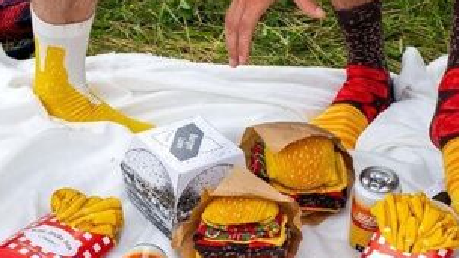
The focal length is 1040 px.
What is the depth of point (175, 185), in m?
1.719
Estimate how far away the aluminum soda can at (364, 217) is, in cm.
169.1
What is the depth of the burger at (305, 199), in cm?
176.6
